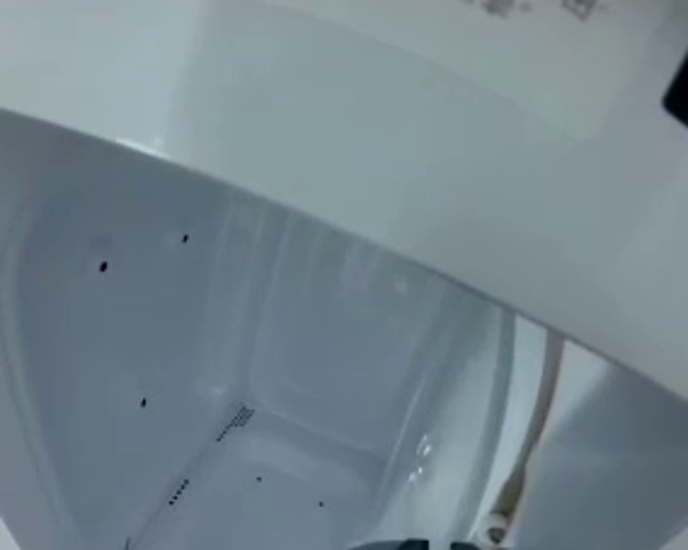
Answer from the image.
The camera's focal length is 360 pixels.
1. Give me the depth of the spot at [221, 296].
30 cm
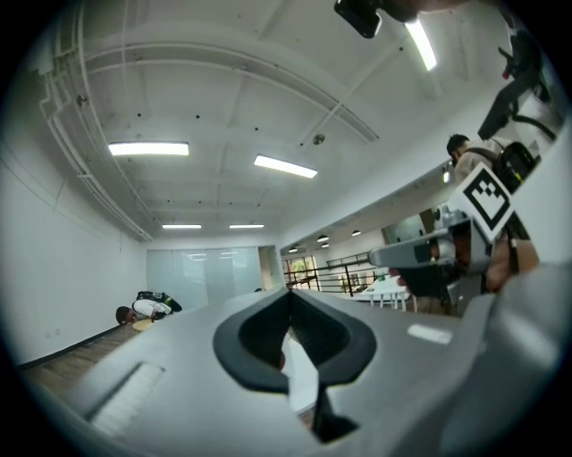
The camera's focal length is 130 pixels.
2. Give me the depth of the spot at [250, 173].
291 cm
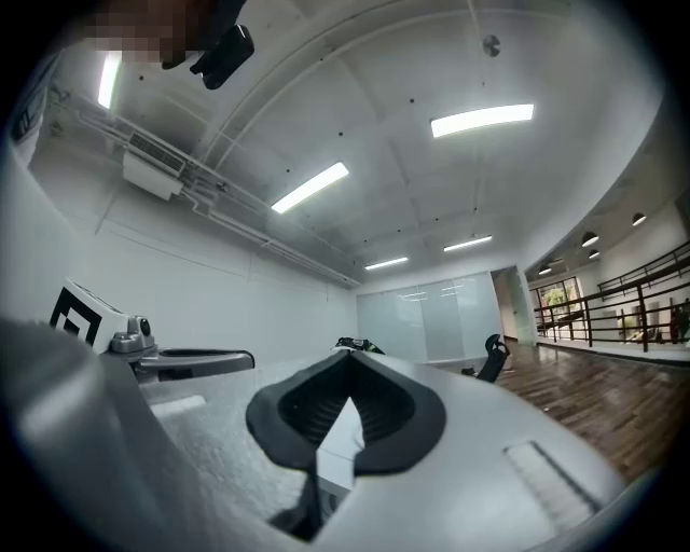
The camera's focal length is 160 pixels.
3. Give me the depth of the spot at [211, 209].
167 cm
